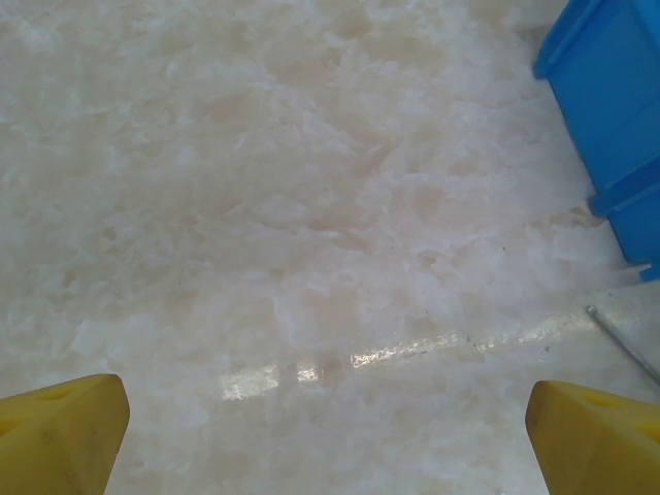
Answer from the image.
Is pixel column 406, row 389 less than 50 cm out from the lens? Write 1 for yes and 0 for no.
1
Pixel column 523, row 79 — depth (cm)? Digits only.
36.9
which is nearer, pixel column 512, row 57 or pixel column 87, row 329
pixel column 87, row 329
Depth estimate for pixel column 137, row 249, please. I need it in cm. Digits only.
33.7
